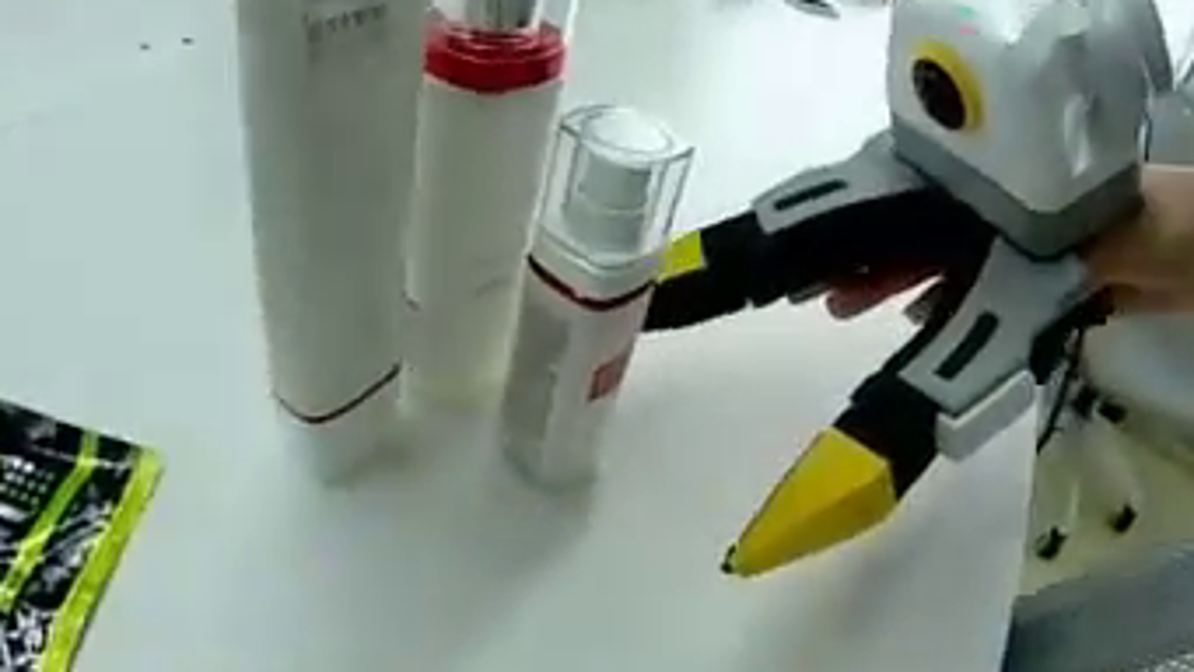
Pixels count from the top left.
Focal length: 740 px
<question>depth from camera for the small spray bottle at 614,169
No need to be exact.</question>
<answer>17 centimetres, roughly.</answer>
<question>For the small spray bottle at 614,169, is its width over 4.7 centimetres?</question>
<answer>no</answer>
